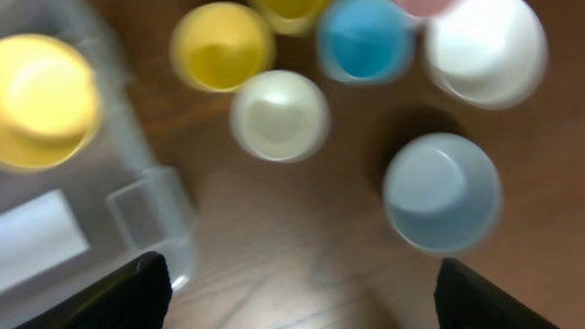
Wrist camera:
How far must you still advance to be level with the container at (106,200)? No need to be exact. 10in.
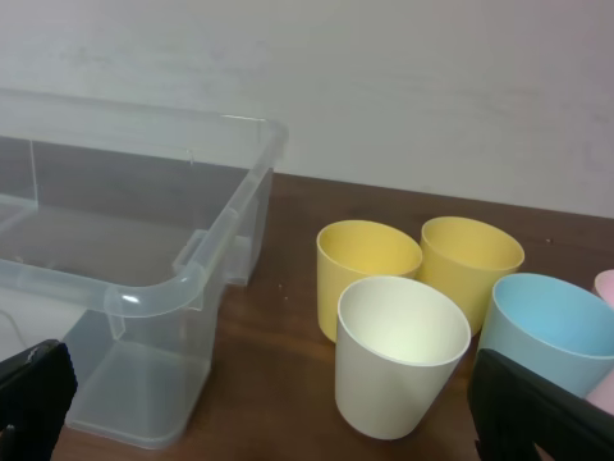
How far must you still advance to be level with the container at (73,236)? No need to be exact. 12in.
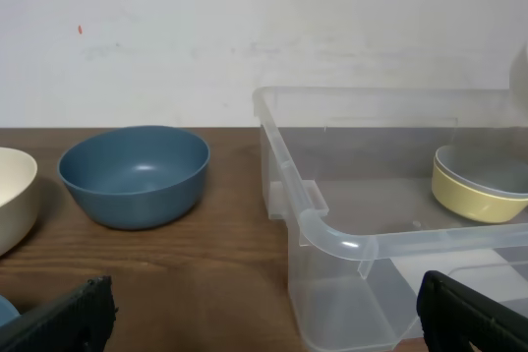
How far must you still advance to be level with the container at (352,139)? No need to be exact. 13in.
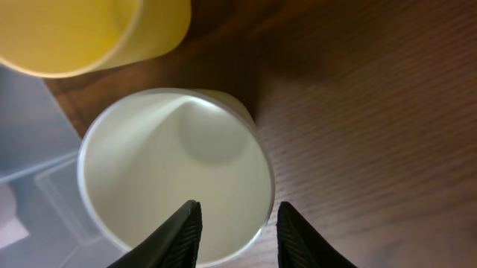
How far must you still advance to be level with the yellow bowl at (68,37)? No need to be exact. 2in.
